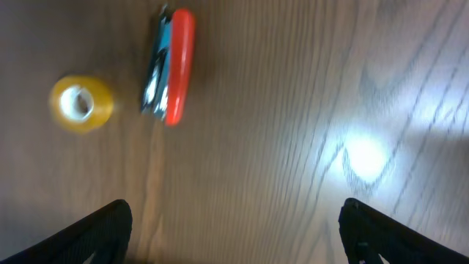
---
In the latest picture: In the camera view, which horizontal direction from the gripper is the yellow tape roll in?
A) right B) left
B)

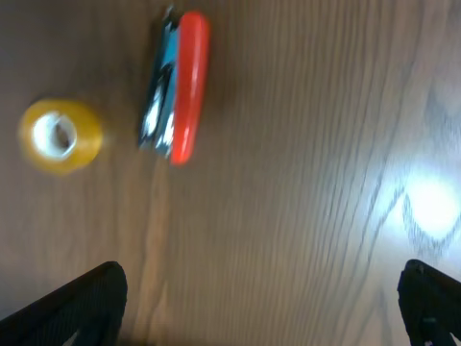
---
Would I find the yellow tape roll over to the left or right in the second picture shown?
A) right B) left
B)

